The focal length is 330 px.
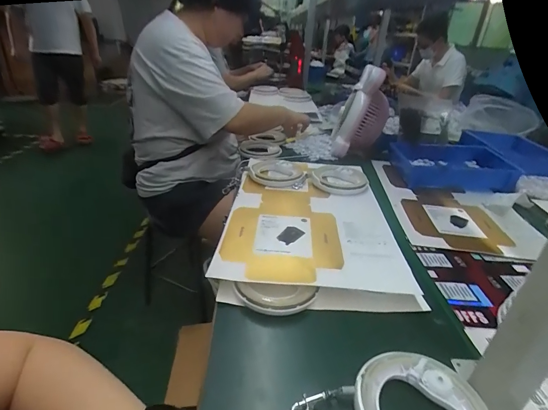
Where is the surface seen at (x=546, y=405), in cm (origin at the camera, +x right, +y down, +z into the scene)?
(31.1, 22.9, 37.2)

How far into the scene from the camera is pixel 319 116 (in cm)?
146.0

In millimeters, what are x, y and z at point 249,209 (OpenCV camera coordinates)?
(-49, 9, 657)

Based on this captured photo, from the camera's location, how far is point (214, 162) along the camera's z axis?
1.051 meters

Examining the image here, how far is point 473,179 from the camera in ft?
2.839

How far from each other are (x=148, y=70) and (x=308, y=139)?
55.4 cm

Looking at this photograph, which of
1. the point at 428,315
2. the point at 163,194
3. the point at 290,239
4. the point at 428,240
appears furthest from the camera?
the point at 163,194

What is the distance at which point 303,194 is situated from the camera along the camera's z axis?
2.419 ft

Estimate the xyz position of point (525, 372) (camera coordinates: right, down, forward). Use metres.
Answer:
(0.240, 0.160, 0.311)

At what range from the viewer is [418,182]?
88.6 centimetres

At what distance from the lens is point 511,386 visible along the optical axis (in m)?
0.322

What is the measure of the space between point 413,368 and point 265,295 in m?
0.201

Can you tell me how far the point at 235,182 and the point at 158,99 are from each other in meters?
0.387

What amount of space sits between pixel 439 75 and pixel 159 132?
1835 millimetres

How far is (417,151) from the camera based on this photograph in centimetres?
101.4

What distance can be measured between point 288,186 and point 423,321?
1.340 feet

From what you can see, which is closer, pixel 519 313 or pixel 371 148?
pixel 519 313

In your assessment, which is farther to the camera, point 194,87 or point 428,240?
point 194,87

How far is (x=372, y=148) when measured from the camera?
3.641ft

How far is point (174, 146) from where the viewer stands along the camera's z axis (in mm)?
1025

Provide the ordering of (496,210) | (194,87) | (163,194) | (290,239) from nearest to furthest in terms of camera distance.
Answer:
(290,239) < (496,210) < (194,87) < (163,194)

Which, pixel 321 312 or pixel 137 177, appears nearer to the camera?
pixel 321 312

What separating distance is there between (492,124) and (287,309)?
1.169 m
